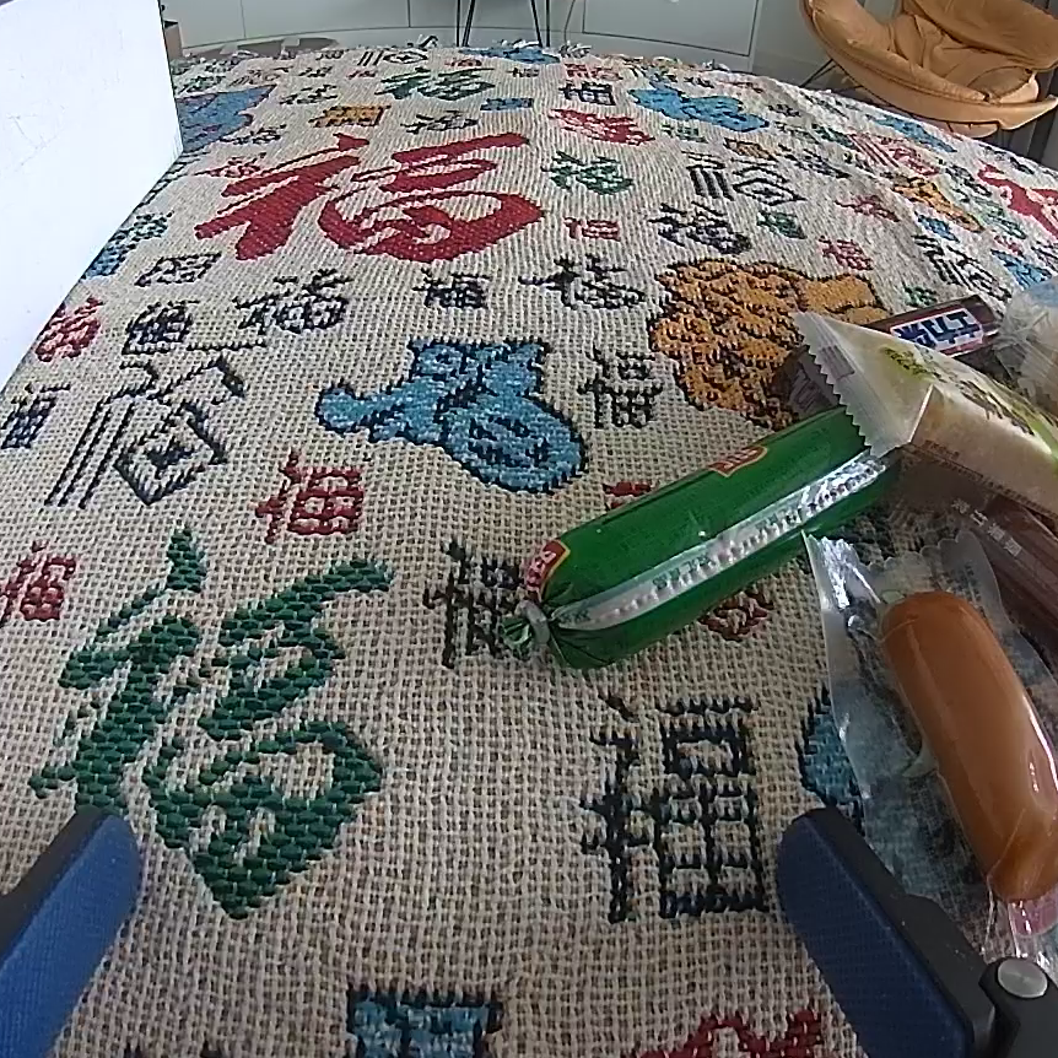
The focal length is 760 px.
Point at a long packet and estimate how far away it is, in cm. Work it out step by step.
Position in the image: (651, 566)
Edge pixels: (661, 488), (720, 601)
Size in pixels = sqrt((720 - 661)^2 + (601 - 488)^2) = 127 px
Actual size: about 2.2 cm
Depth = focal length * actual size / size in pixels = 760 * 2.2 / 127 = 13.2 cm
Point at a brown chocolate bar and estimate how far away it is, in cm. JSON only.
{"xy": [965, 328], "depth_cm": 16.4}
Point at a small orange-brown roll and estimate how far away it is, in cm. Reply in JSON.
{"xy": [957, 683], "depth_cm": 10.6}
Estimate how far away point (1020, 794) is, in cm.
8.8
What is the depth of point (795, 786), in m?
0.12
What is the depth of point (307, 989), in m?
0.10
